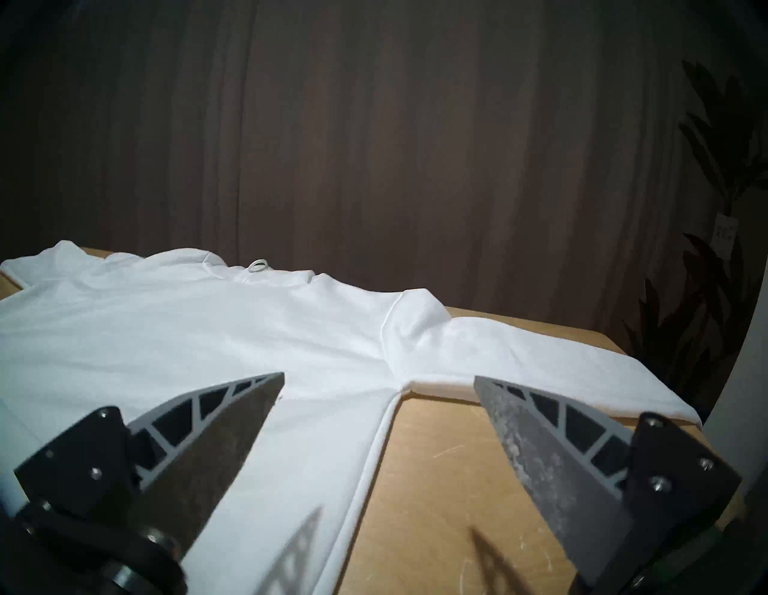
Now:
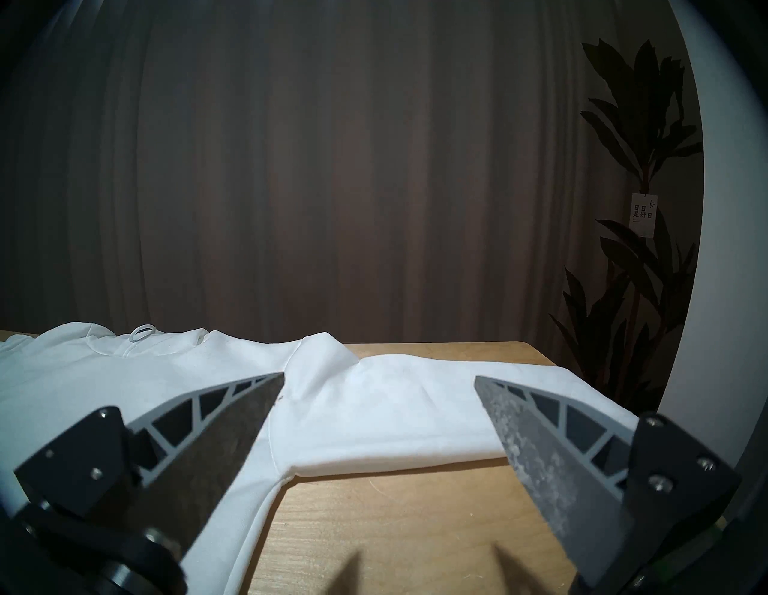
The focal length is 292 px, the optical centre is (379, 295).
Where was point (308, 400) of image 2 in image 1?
[414, 339]
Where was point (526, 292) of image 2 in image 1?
[602, 293]
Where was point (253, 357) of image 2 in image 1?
[361, 301]
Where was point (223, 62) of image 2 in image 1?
[334, 29]
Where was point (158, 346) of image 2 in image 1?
[273, 278]
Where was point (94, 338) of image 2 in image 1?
[210, 265]
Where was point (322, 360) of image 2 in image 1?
[423, 311]
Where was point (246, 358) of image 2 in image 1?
[355, 301]
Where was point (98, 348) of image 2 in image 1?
[215, 272]
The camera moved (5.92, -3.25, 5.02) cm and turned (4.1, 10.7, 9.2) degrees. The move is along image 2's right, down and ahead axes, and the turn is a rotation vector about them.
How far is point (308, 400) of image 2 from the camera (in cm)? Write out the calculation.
In image 1: (414, 339)
Lens distortion: small
With the camera's turn undone = (414, 339) rotated by (-4.1, -10.7, -9.2) degrees = (368, 358)
Parallax in x = 368 − 308 = 60 px
Pixels from centre = 368 − 379 = -11 px
Depth = (focal length × move right − pixels from centre × move ahead) / parallax = (292 × 5.92 − (-11) × 5.02) / 60 = (1728.64 − (-55.22)) / 60 = 1783.86 / 60 = 29.7 cm
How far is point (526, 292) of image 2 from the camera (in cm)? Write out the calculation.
In image 1: (602, 293)
Lens distortion: too large to triangulate
Estimated depth ≈ 105.2 cm
